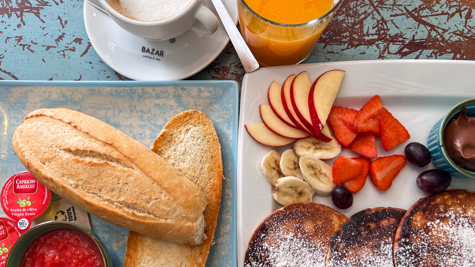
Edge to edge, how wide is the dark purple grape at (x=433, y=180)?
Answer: 2.0 cm
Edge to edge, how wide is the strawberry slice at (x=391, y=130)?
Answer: 2.2 cm
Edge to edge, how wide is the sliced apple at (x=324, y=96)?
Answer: 2.4 cm
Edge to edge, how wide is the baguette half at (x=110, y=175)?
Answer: 7.0 cm
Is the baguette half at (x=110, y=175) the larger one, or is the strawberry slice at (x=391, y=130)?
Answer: the baguette half
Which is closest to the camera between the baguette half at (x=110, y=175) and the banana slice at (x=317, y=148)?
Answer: the baguette half
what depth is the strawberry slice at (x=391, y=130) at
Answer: 31.4 cm
